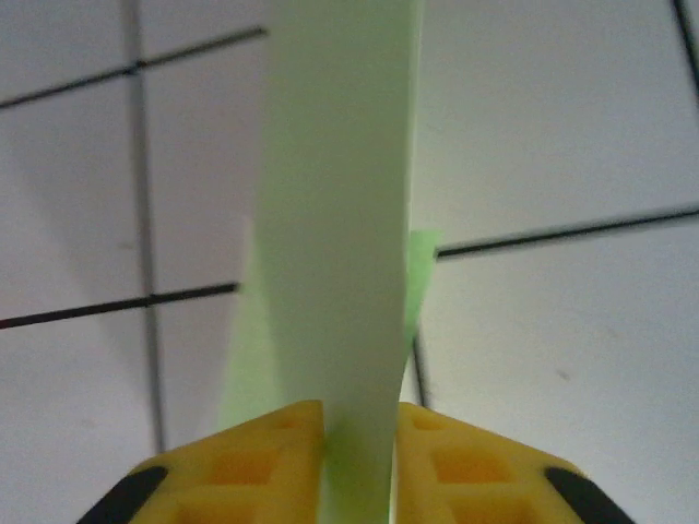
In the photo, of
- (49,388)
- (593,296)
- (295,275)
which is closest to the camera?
(593,296)

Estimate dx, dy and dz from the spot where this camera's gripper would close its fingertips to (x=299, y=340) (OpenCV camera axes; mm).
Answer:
(-18, -8, 58)

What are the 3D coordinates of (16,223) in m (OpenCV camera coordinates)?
(-0.146, -0.018, 0.188)

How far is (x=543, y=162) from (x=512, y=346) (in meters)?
0.06

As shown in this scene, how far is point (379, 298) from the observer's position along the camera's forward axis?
14.6 centimetres

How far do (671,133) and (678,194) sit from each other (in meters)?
0.02

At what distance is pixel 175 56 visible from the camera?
18.0 centimetres

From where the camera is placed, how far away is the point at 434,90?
0.15 metres

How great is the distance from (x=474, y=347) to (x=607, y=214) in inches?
2.34

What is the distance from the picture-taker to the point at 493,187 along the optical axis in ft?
0.47

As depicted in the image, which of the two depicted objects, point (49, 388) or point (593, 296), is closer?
point (593, 296)

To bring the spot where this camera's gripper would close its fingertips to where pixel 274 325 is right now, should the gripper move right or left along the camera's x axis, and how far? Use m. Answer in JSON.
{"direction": "left", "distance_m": 0.027}

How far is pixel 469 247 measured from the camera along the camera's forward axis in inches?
5.67

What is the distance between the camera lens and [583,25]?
14.4cm

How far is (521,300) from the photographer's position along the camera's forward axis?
0.14 metres

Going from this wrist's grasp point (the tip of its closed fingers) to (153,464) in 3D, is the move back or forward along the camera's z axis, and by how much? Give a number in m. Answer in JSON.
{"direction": "back", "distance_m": 0.029}

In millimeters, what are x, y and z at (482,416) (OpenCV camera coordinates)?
(43, 48, 137)

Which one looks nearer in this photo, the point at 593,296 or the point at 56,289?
the point at 593,296

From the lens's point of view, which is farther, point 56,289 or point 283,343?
point 56,289

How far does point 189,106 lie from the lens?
175mm

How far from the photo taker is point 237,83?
0.561ft

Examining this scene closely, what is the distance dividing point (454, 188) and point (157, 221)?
115mm

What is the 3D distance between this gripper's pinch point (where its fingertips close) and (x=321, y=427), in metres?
0.01

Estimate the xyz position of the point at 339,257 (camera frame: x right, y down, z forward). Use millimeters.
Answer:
(-3, -3, 151)

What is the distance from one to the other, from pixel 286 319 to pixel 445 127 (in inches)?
3.44

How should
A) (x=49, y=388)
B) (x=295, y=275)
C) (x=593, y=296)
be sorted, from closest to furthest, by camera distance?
(x=593, y=296) < (x=295, y=275) < (x=49, y=388)

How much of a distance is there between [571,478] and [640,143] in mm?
118
